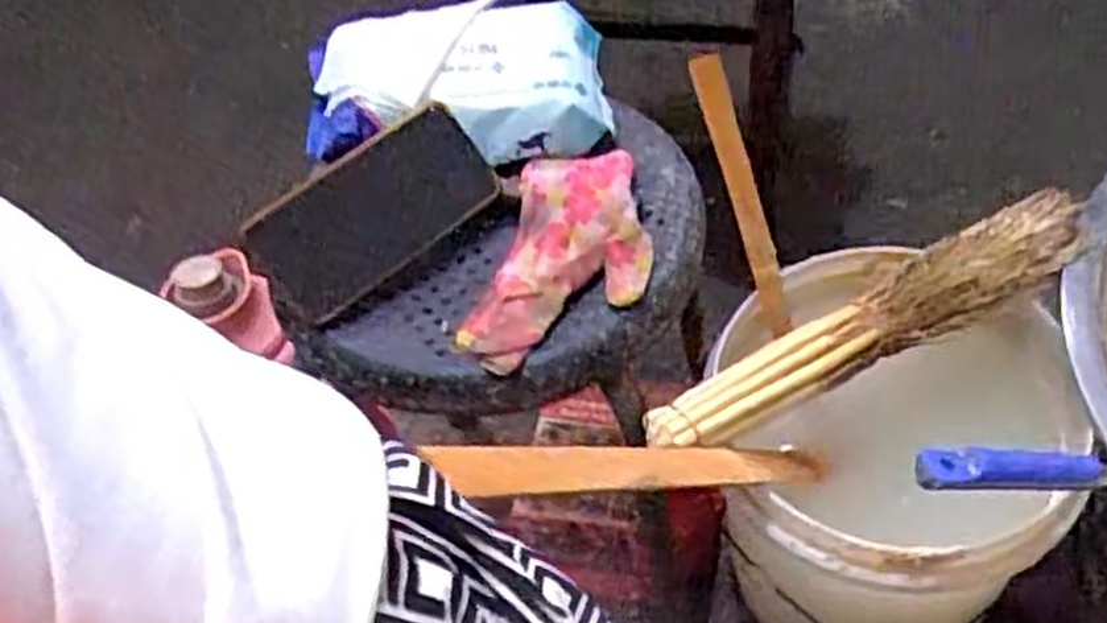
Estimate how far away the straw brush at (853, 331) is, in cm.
67.8
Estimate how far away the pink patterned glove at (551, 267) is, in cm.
65.8
